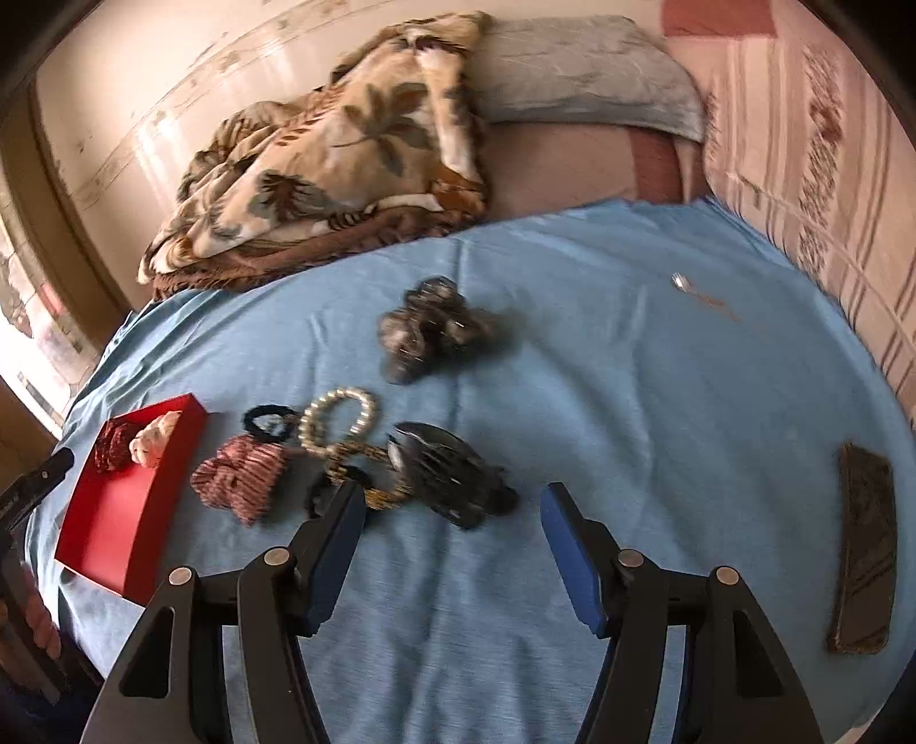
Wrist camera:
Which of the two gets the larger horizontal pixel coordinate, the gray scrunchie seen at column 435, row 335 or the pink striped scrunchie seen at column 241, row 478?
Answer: the gray scrunchie
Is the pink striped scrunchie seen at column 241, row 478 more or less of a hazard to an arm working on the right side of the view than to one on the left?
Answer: less
